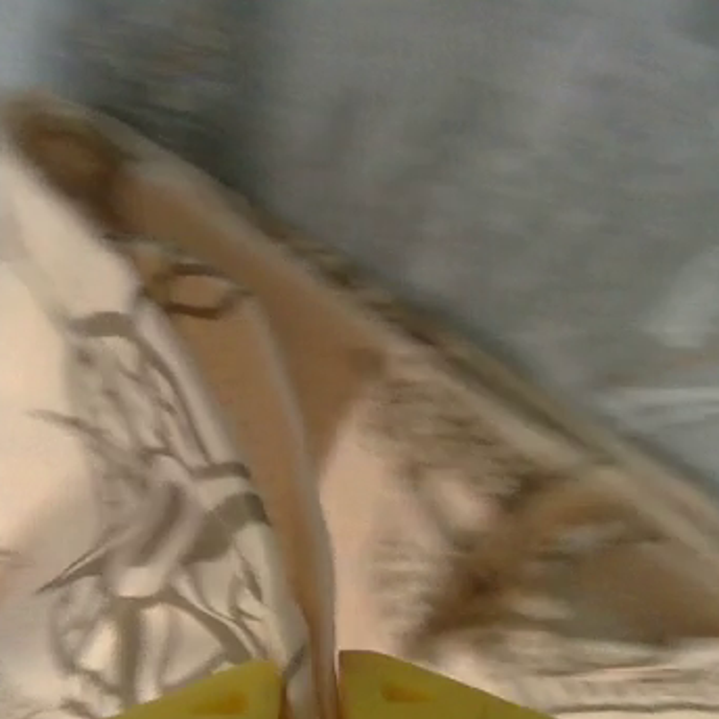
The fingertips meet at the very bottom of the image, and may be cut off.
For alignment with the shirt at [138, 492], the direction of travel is left.
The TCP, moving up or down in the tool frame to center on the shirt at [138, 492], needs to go 2.4 cm down.
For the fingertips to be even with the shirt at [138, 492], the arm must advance 8.1 cm.
